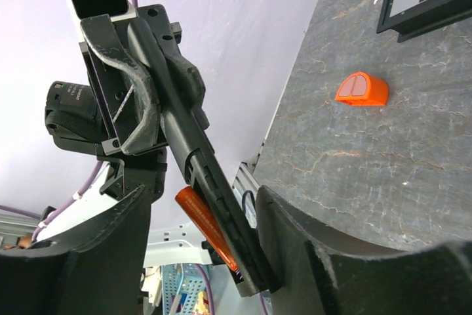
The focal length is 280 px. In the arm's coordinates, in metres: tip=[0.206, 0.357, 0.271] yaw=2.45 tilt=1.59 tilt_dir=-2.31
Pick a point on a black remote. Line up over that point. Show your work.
Black remote: pixel (192, 147)
Where the gripper would land: right of the image
Error right in the image ≈ 0.030 m (measured in the arm's xy plane; from this camera angle, the point appears left of the landing spot)
Error up in the image ≈ -0.002 m
Image right, in the arm's axes = (cos(yaw), sin(yaw)) = (cos(2.45), sin(2.45)) = (-0.770, 0.638)
Image up, in the arm's axes = (-sin(yaw), cos(yaw)) = (-0.638, -0.770)
Move = error right × image right + error up × image up = 0.030 × (-0.770, 0.638) + (-0.002) × (-0.638, -0.770) = (-0.022, 0.021) m
New position = tip + move = (0.206, 0.357) + (-0.022, 0.021) = (0.184, 0.378) m
Distance to move = √((-0.022)² + 0.021²) = 0.030 m
Lined up already (within 0.02 m)? 0.030 ≥ 0.02, so no
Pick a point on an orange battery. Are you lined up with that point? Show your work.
Orange battery: pixel (205, 226)
Where the gripper would land: right of the image
Error right in the image ≈ 0.008 m (measured in the arm's xy plane; from this camera angle, the point appears left of the landing spot)
Error up in the image ≈ -0.026 m
Image right, in the arm's axes = (cos(yaw), sin(yaw)) = (cos(2.45), sin(2.45)) = (-0.770, 0.638)
Image up, in the arm's axes = (-sin(yaw), cos(yaw)) = (-0.638, -0.770)
Move = error right × image right + error up × image up = 0.008 × (-0.770, 0.638) + (-0.026) × (-0.638, -0.770) = (0.010, 0.025) m
New position = tip + move = (0.206, 0.357) + (0.010, 0.025) = (0.216, 0.382) m
Distance to move = √(0.010² + 0.025²) = 0.027 m
Lined up (within 0.02 m)? 0.027 ≥ 0.02, so no
